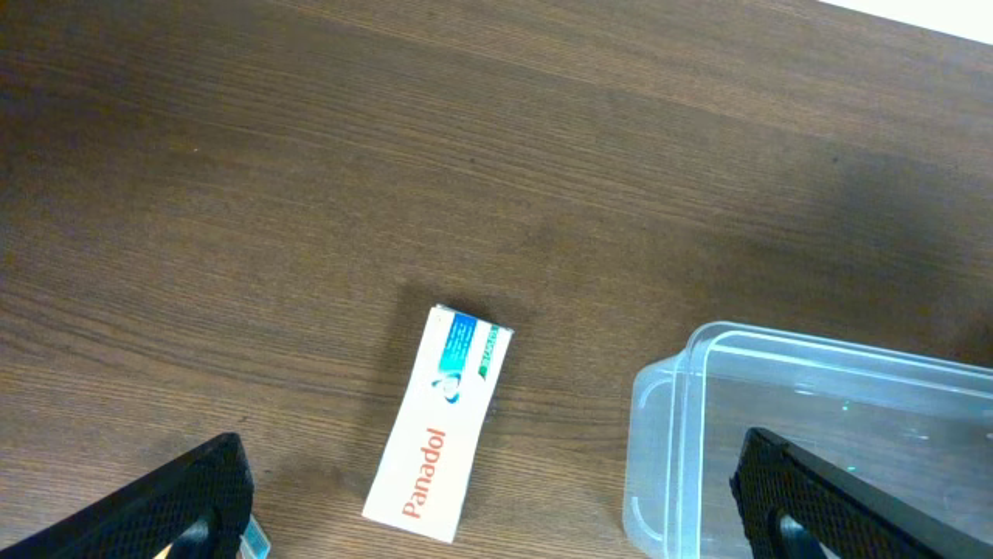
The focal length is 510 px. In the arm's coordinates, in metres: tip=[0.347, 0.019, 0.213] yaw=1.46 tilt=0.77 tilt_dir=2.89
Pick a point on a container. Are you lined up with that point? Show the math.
Container: at (885, 410)
Going straight down, the gripper lands at: (450, 444)
Gap right in the image: about 0.306 m
Gap up in the image: about 0.023 m
Image right, in the arm's axes = (cos(yaw), sin(yaw)) = (cos(1.46), sin(1.46)) = (0.111, 0.994)
Image up, in the arm's axes = (-sin(yaw), cos(yaw)) = (-0.994, 0.111)
Move = gap right * image right + gap up * image up = 0.306 * (0.111, 0.994) + 0.023 * (-0.994, 0.111) = (0.011, 0.307) m
Target = tip + move = (0.347, 0.019) + (0.011, 0.307) = (0.358, 0.326) m
Length of the move = sqrt(0.011^2 + 0.307^2) = 0.307 m
Lined up (within 0.02 m)? 0.307 >= 0.02, so no
